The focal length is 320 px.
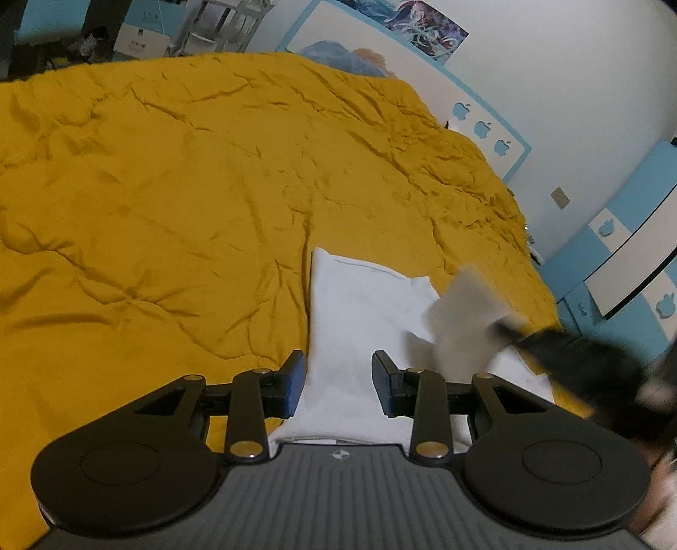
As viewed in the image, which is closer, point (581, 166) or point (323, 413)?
point (323, 413)

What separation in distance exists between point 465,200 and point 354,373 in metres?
0.902

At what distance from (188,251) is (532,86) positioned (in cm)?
207.2

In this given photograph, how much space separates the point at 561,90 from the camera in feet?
4.323

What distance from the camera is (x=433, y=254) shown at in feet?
1.997

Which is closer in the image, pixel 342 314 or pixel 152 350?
pixel 152 350

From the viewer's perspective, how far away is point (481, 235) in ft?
3.088

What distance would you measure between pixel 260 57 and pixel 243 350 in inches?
34.78

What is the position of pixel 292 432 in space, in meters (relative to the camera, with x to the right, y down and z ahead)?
(-0.034, 0.108, 0.207)

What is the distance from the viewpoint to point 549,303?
38.98 inches

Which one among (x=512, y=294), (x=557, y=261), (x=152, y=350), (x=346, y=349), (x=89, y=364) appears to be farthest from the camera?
(x=557, y=261)

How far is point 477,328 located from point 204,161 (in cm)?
39.1

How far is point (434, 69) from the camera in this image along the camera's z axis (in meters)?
1.423

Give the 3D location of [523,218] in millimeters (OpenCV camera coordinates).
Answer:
(1022, -351, 1504)

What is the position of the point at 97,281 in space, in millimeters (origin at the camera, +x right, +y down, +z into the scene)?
(-193, 0, 197)

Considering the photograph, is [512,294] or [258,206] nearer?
[258,206]

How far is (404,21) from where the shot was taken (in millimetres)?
1286

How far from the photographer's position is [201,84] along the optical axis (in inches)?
20.54

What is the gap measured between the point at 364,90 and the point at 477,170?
0.621 meters

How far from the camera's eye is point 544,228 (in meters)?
1.933

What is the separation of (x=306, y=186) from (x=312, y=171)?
6.8 cm

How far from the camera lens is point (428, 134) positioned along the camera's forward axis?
4.002ft

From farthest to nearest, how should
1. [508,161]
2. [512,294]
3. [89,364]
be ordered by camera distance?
[508,161] → [512,294] → [89,364]
